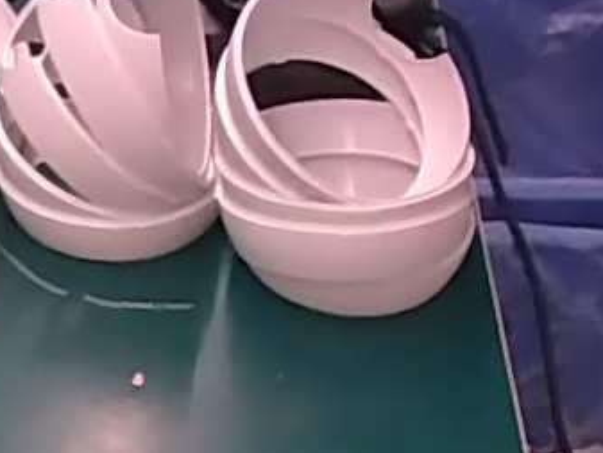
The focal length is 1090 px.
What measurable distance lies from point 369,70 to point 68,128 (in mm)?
159

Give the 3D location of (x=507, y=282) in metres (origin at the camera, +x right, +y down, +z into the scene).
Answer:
(0.162, 0.044, 0.854)

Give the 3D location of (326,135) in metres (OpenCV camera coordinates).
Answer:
(0.013, -0.047, 0.565)

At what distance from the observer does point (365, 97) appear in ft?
1.848

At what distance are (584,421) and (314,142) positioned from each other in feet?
1.675

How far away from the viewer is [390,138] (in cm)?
56.2

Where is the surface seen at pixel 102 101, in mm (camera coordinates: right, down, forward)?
(-83, -52, 460)

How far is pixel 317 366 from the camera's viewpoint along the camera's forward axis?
1.593 feet

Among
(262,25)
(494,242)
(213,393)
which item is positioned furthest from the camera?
(494,242)

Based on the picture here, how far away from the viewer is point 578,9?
51.47 inches

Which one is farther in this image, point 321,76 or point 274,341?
point 321,76

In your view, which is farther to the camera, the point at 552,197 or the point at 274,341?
the point at 552,197

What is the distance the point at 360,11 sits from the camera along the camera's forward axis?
53.2cm

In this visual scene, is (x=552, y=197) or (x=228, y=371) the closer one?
(x=228, y=371)

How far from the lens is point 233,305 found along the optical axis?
19.86 inches

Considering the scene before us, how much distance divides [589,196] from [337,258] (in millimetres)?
504

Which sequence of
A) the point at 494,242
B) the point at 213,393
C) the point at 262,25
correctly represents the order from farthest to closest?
the point at 494,242, the point at 262,25, the point at 213,393

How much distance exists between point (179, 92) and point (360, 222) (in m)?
0.147

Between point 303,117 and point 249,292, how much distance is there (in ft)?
0.332

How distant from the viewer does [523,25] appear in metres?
1.302

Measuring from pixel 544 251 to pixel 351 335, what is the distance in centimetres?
40.3

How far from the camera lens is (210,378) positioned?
0.472m

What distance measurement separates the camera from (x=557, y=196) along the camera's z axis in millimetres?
915
